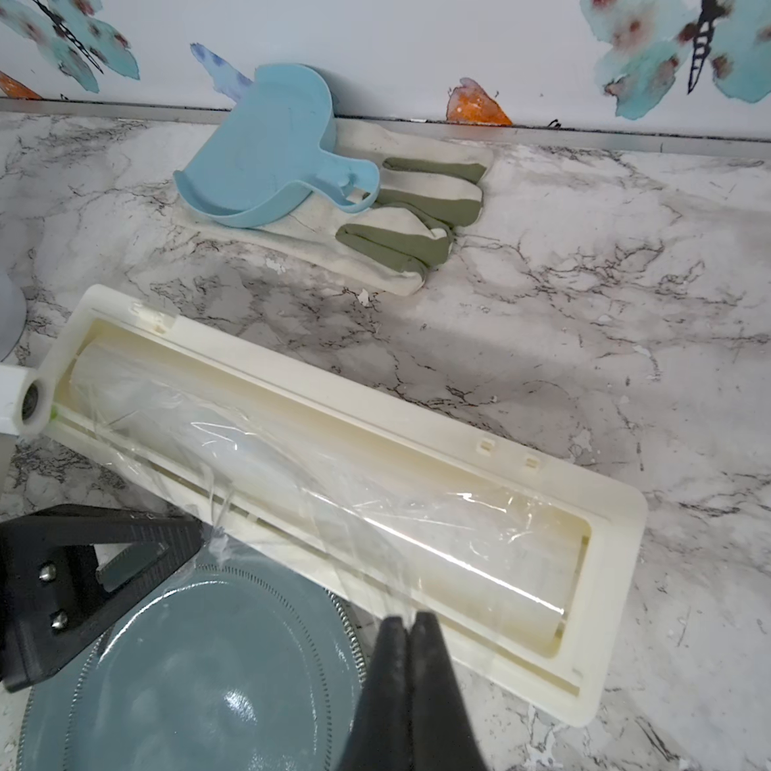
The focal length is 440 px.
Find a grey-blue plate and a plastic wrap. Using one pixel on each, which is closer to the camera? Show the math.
Grey-blue plate: pixel (211, 695), depth ~ 27.0 cm
Plastic wrap: pixel (466, 549), depth ~ 19.3 cm
Compare the depths: 19.3 < 27.0
Closer to the camera: plastic wrap
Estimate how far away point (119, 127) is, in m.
0.454
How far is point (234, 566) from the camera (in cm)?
28.4
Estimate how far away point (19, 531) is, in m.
0.182
